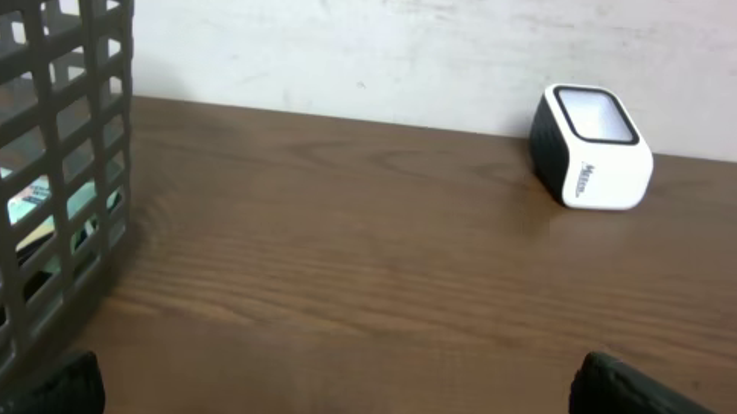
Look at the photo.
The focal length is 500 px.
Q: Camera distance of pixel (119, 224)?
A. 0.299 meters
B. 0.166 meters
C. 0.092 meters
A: A. 0.299 meters
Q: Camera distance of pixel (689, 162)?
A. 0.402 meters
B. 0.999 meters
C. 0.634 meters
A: C. 0.634 meters
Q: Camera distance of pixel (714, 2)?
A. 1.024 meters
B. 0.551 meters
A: B. 0.551 meters
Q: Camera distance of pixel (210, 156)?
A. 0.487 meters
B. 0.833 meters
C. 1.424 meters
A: A. 0.487 meters
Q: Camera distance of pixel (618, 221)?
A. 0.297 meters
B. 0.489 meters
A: B. 0.489 meters
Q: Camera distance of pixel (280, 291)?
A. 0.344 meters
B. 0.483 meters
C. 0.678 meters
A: A. 0.344 meters
